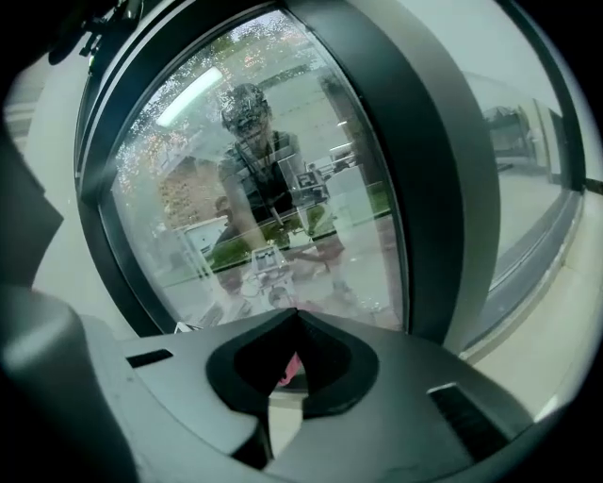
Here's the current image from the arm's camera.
Taking depth into account, the point at (256, 330) and the point at (390, 338) are 7.3 cm apart.
The depth at the point at (256, 330) is 7.1 cm.
Measured from the camera, the point at (390, 338) is 5.8 cm away.
